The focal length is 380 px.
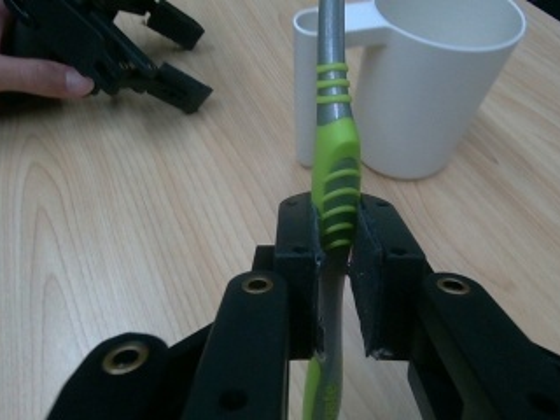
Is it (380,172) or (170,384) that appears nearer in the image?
(170,384)

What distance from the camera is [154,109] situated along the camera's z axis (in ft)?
0.94

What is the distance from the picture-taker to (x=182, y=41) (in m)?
0.32

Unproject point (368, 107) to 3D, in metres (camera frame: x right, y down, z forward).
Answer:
(0.050, -0.058, 0.213)

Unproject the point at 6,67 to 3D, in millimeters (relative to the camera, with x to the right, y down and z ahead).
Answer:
(-165, -86, 235)

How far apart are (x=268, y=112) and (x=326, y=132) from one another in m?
0.20

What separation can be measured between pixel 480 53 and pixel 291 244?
14.3 cm

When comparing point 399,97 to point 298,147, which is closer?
point 399,97

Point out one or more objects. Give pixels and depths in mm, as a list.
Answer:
- green-and-grey toothbrush (336,175): 92 mm
- white mug (422,90): 186 mm

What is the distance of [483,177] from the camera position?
0.25 meters

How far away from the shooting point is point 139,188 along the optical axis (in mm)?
245

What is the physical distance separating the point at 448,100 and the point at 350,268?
5.20 inches

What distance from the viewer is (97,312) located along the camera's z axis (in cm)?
19.9

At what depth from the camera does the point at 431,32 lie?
225mm

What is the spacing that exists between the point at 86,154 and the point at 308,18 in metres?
0.17

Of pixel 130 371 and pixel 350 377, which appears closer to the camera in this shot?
pixel 130 371

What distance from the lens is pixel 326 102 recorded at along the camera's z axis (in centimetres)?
9.1

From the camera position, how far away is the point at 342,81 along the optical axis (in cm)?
9.0
